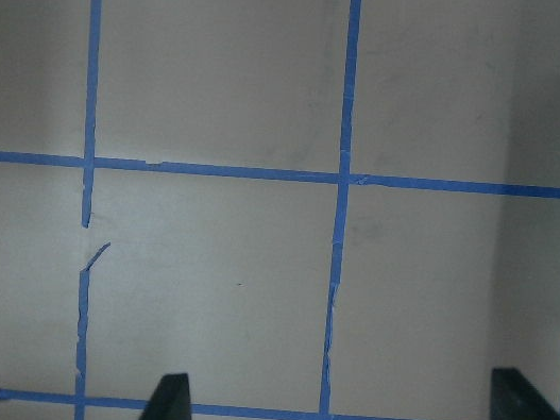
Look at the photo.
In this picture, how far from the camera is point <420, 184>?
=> ~46.7 cm
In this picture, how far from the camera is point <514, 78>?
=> ~45.2 cm
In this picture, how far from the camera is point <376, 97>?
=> ~46.1 cm
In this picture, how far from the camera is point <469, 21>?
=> ~44.9 cm
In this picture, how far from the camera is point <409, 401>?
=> ~48.9 cm
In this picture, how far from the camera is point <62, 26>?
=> ~47.2 cm
